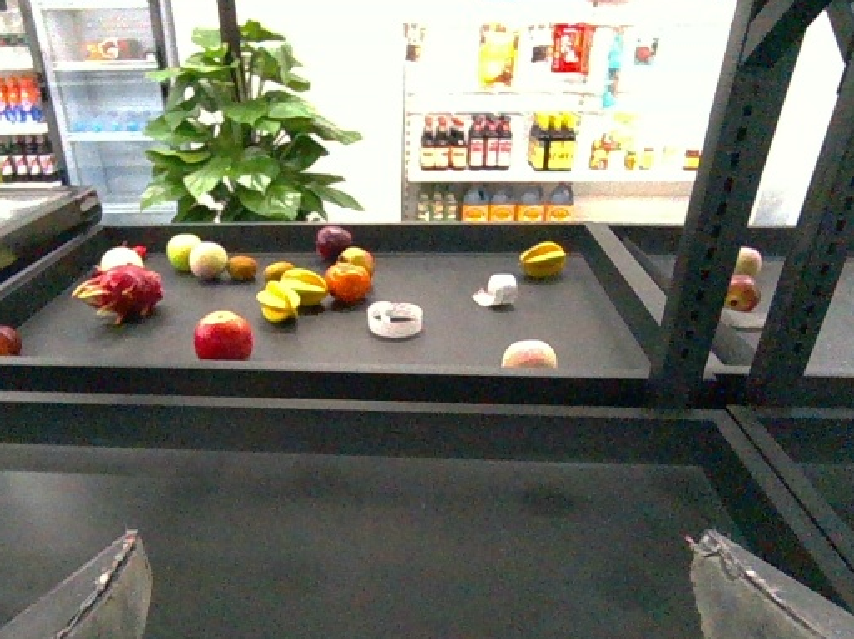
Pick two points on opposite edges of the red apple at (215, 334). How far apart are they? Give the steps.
Actual size ≈ 8.8 cm
Edges: (195, 334), (252, 334)
Apparent size = 252 - 195 = 57 px
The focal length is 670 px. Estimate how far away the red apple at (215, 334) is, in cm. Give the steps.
Distance = focal length × actual size / apparent size = 670 × 8.8 / 57 = 103.4 cm
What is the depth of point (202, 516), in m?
0.757
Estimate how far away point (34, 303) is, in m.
1.259
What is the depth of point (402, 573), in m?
0.679
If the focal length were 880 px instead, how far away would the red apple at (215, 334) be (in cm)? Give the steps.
Distance = focal length × actual size / apparent size = 880 × 8.8 / 57 = 135.9 cm
